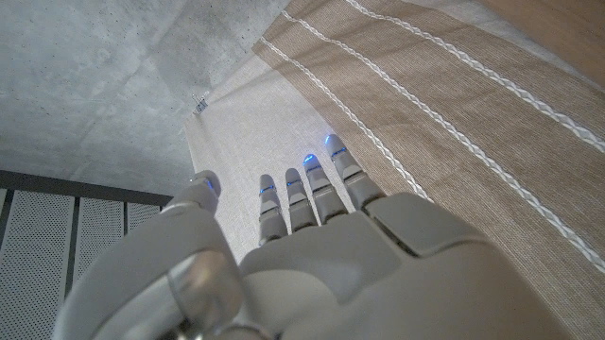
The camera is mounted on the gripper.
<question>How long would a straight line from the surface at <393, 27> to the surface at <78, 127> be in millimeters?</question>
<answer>1179</answer>
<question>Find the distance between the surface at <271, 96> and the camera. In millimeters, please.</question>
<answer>652</answer>
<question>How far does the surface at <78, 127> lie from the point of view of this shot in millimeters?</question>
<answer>861</answer>
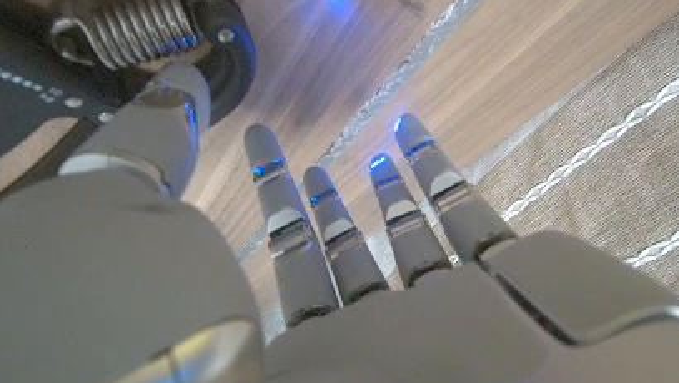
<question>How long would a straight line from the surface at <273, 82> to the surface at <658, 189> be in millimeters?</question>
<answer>363</answer>
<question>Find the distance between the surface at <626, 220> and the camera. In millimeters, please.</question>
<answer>350</answer>
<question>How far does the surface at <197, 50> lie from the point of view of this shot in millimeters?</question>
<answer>146</answer>
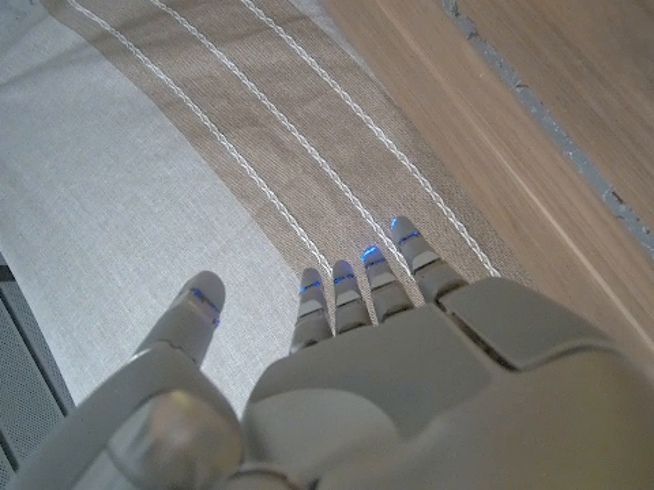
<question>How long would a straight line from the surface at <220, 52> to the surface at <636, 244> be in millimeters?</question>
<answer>694</answer>
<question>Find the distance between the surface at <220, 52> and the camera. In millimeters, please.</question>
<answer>620</answer>
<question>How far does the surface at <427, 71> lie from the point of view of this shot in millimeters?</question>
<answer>375</answer>
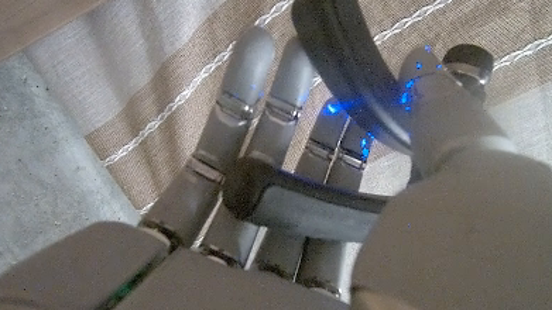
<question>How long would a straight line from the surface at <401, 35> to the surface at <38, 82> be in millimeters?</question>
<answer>609</answer>
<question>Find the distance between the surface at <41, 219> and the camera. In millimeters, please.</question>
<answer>540</answer>
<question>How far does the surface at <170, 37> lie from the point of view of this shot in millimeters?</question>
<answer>518</answer>
